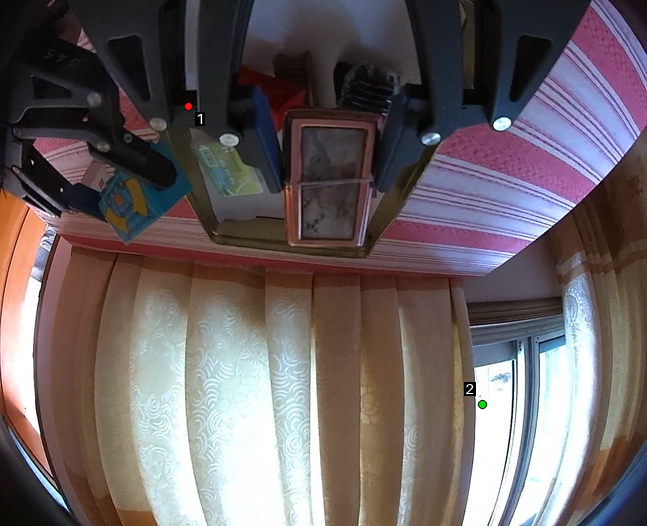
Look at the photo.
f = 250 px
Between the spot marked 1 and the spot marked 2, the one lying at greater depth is the spot marked 2.
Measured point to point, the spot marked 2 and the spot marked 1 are 844 millimetres apart.
